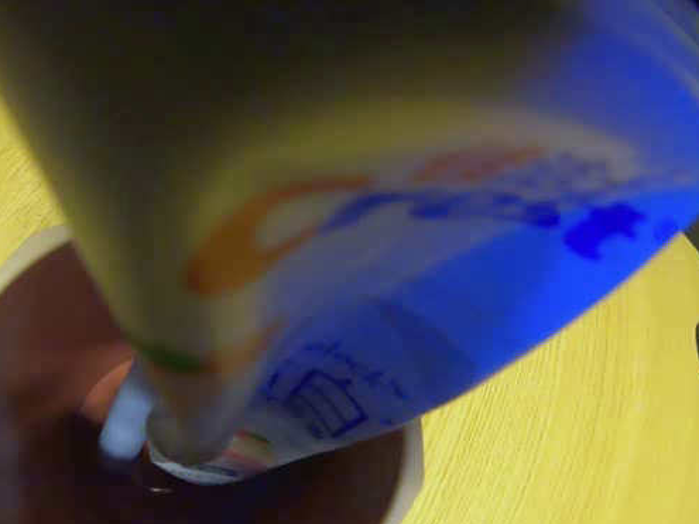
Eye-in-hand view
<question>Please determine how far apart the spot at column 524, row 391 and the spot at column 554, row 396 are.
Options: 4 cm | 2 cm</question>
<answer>2 cm</answer>
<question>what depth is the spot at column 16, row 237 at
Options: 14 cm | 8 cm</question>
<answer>14 cm</answer>
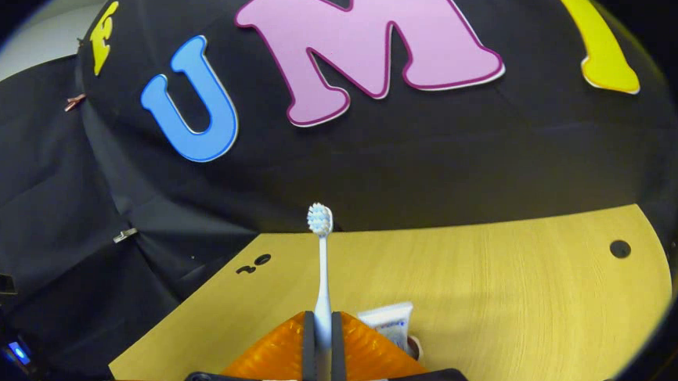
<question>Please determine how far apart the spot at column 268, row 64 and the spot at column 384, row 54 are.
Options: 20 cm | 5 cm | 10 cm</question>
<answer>20 cm</answer>
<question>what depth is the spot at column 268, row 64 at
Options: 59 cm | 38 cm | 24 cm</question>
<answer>38 cm</answer>
